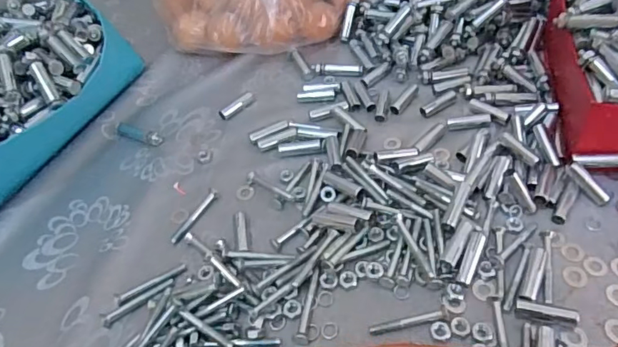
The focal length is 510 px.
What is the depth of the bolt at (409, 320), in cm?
35.1
